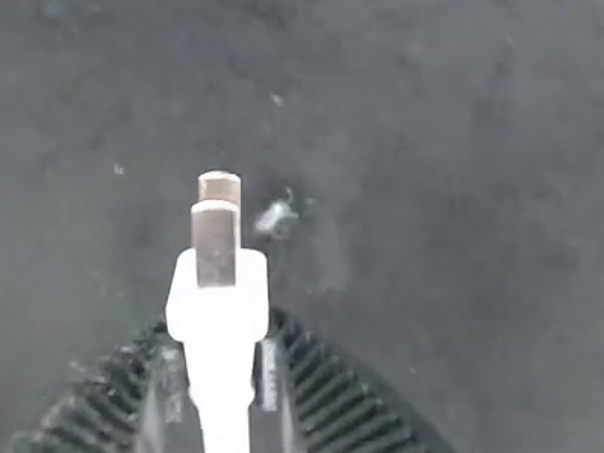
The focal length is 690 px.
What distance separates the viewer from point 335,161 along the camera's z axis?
0.471 feet

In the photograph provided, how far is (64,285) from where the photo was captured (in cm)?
14.5

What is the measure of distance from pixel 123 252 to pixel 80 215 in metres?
0.012

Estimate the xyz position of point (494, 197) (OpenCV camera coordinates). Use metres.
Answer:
(0.042, -0.006, 0.154)

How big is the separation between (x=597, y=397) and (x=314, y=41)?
4.84 inches

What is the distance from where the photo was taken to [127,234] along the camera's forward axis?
142mm

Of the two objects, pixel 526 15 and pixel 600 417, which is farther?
pixel 600 417

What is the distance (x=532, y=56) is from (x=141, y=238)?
0.088 metres

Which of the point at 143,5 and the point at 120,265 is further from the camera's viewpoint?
the point at 120,265

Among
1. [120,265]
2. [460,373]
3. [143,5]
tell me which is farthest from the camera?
[460,373]

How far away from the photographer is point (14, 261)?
0.461 ft

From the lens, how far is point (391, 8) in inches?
5.19

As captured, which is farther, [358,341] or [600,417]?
[600,417]

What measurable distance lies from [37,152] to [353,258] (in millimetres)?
70

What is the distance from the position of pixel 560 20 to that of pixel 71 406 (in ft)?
0.376

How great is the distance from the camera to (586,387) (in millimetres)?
184

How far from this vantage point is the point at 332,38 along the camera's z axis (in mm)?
132

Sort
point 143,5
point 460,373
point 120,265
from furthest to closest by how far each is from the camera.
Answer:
point 460,373 > point 120,265 > point 143,5

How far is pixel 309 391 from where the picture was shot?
0.106m

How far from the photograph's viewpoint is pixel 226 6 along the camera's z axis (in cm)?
12.6

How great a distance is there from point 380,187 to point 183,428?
76 mm

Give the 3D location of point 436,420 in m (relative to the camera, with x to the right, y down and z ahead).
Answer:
(0.035, 0.050, 0.179)

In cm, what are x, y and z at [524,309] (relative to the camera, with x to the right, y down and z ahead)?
(5.3, 2.0, 16.8)
